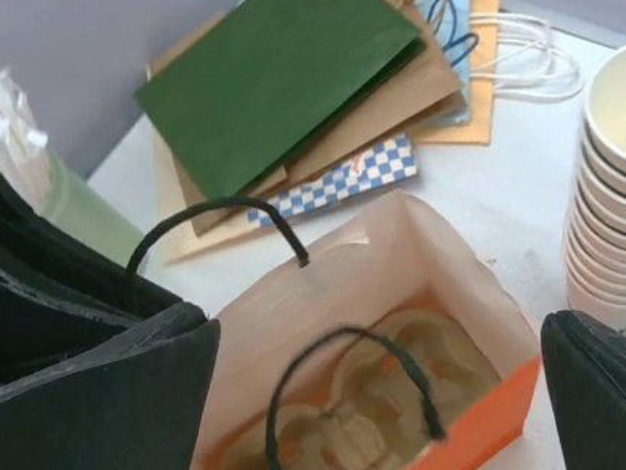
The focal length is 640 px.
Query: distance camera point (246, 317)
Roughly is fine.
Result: 354mm
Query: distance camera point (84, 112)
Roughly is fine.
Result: 772mm
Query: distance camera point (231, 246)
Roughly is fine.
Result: 667mm
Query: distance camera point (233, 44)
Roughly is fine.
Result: 713mm
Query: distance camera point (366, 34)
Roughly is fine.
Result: 642mm
